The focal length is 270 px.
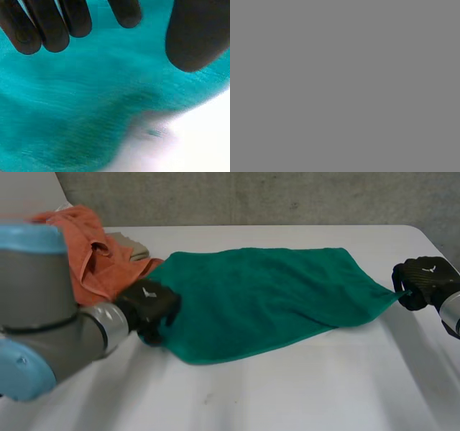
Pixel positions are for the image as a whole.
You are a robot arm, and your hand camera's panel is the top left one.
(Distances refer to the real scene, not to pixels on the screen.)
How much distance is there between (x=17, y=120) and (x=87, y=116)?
7.4 cm

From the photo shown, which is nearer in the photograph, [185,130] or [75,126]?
[185,130]

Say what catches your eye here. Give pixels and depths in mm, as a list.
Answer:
- green towel (71, 109): 252 mm

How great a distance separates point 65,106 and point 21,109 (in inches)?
1.97

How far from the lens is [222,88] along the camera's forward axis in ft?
0.662

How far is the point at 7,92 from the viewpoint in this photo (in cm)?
28.8

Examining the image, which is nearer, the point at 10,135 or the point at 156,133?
the point at 156,133

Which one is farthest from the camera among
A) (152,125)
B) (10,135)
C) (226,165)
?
(10,135)

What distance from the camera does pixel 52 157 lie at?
228 mm

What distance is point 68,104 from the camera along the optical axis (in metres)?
0.256

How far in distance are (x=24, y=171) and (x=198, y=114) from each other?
150 millimetres

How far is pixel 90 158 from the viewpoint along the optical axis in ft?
0.704

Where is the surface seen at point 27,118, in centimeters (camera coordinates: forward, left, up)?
(26.1, 8.6, -3.2)

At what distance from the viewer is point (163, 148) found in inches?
7.73

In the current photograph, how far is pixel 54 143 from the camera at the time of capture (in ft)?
0.778

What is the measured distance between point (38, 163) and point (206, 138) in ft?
0.450

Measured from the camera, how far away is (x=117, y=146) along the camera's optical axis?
21.2 centimetres

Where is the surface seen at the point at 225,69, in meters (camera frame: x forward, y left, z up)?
(0.207, -0.084, 0.013)
